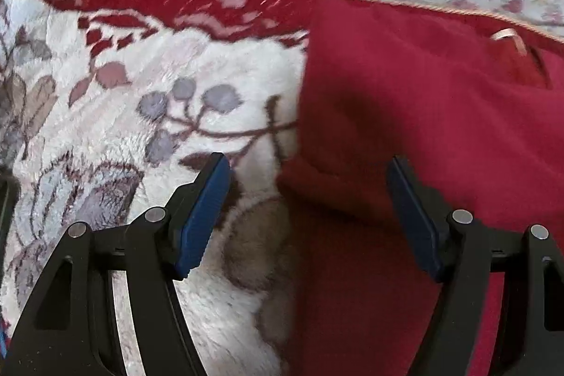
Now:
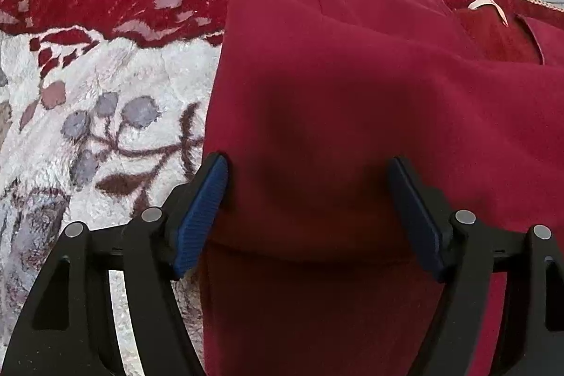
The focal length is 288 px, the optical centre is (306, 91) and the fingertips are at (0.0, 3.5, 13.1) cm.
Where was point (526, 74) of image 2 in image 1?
[538, 97]
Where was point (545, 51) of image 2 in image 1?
[554, 79]
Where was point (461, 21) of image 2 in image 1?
[488, 48]
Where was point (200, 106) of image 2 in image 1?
[281, 99]
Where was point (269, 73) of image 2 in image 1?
[355, 76]
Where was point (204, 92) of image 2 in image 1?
[283, 87]
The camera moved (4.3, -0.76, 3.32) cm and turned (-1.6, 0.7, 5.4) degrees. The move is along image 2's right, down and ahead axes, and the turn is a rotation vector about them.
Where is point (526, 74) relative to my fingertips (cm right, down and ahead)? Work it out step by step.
Same point in image 1: (538, 97)
Lens distortion: too large to triangulate
Depth ≈ 13.9 cm
Right of the camera ≈ 13.5 cm
Down from the camera ≈ -1.0 cm
Offset = (right, down, depth) - fingertips = (13.5, -1.0, 13.9) - (0.0, 3.5, 13.1) = (13.5, -4.5, 0.8) cm
Between the fingers? no
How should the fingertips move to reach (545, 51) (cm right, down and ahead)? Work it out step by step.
Same point in image 1: (554, 79)
Lens distortion: too large to triangulate
Depth ≈ 18.8 cm
Right of the camera ≈ 21.1 cm
Down from the camera ≈ -3.5 cm
Offset = (right, down, depth) - fingertips = (21.1, -3.5, 18.8) - (0.0, 3.5, 13.1) = (21.1, -7.0, 5.7) cm
Between the fingers? no
